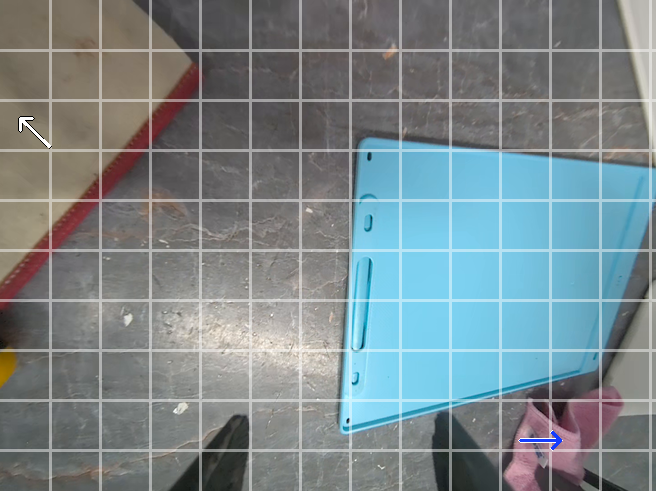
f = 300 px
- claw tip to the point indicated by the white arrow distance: 0.159 metres
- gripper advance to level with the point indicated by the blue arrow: 0.115 metres
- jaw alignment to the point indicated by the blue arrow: 0.203 metres to the right, then 0.170 metres down
